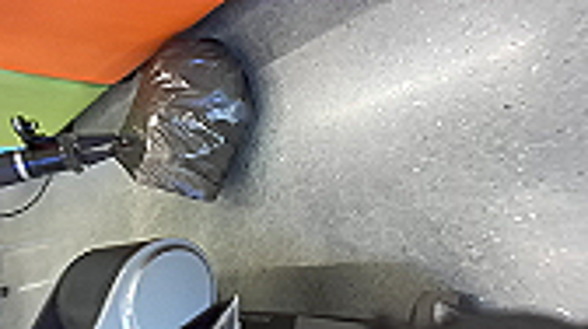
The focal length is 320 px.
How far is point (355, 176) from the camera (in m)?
0.567
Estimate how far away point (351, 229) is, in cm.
57.1
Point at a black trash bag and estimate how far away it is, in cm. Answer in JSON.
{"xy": [187, 117], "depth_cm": 58.9}
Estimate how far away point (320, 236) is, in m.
0.609
